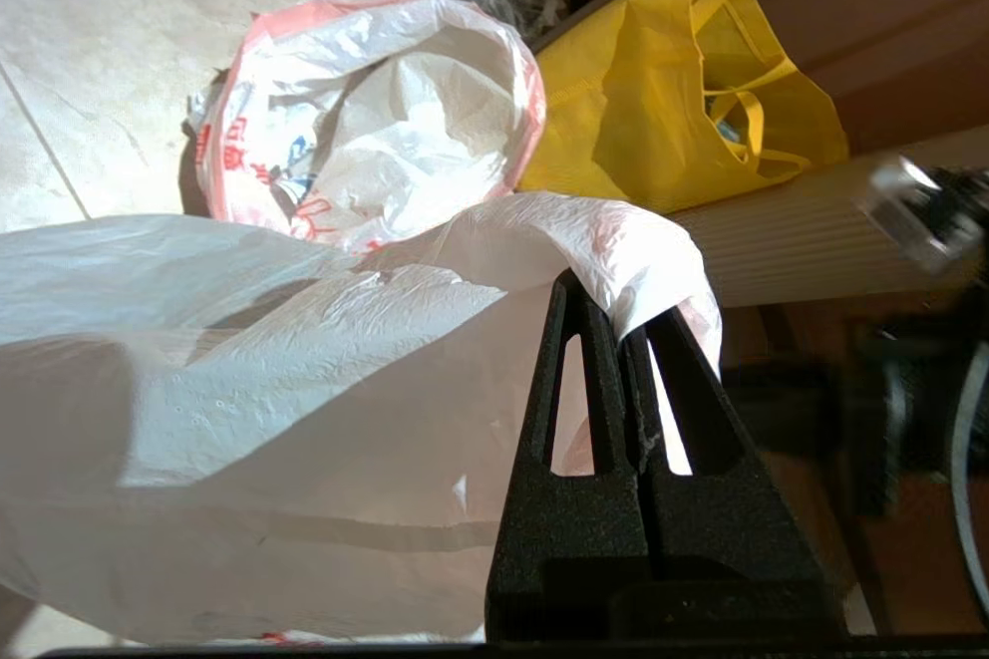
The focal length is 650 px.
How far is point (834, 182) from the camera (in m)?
0.637
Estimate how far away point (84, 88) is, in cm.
64.0
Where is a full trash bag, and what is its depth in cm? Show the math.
Position in the image: (368, 121)
Opposite edges: (197, 134), (544, 113)
Span in the image = √((544 − 197)² + (134 − 113)²) = 348 px
Physical span ≈ 31.8 cm
Depth = focal length × physical span / span in the image = 650 × 31.8 / 348 = 59.4 cm
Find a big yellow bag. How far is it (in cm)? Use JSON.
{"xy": [687, 91], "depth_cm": 60.5}
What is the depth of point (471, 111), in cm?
57.7
